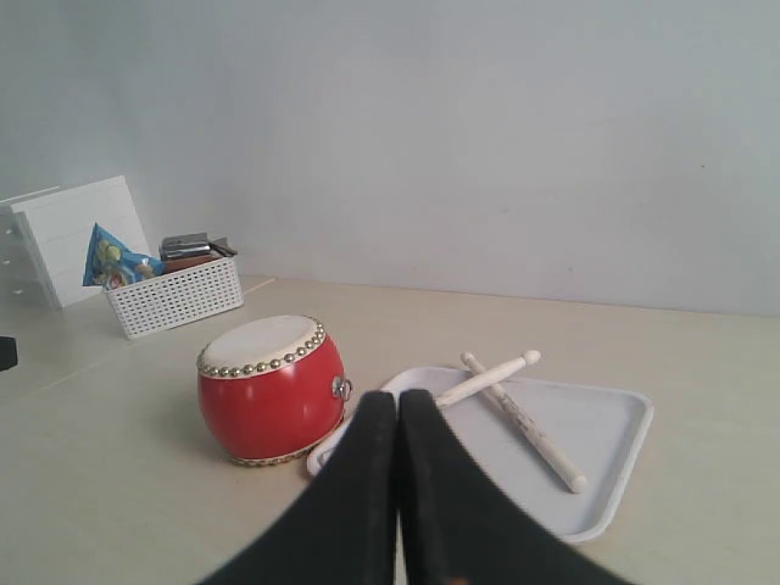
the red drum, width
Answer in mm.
134 millimeters
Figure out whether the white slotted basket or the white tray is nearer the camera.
The white tray
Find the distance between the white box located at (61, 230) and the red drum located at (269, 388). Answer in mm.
967 millimeters
